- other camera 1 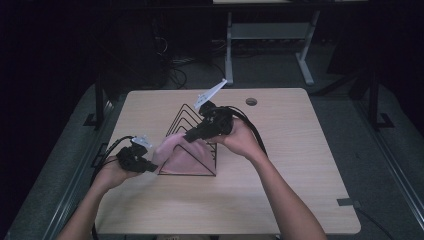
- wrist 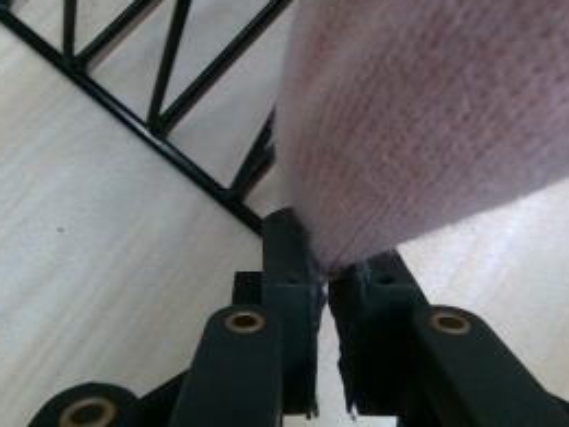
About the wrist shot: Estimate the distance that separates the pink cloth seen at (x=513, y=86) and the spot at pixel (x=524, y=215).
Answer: about 11.9 cm
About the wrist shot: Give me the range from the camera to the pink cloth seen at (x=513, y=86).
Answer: about 5.2 cm
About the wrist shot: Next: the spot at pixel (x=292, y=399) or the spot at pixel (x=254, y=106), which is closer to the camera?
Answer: the spot at pixel (x=292, y=399)
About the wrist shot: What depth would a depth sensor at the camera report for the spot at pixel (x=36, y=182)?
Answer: about 14.0 cm
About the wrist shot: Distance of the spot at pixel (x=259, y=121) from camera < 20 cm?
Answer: yes
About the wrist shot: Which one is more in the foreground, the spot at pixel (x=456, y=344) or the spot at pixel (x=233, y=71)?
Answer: the spot at pixel (x=456, y=344)
